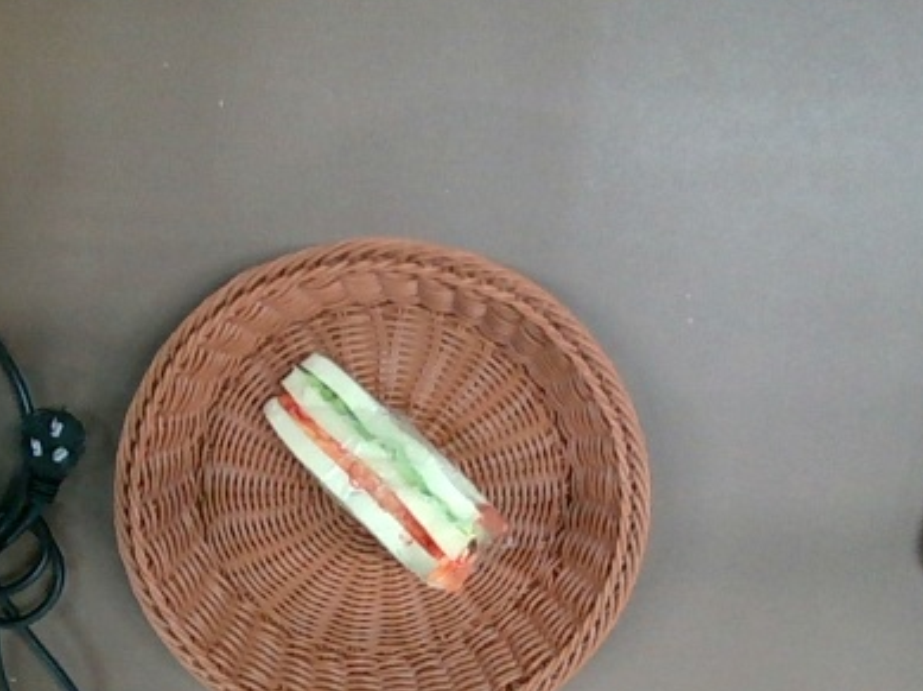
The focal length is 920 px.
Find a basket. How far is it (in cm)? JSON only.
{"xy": [200, 590], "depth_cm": 54.6}
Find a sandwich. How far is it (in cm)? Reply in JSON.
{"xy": [385, 476], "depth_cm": 45.5}
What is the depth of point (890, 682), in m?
0.595
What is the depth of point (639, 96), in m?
0.509
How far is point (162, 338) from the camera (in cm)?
54.1
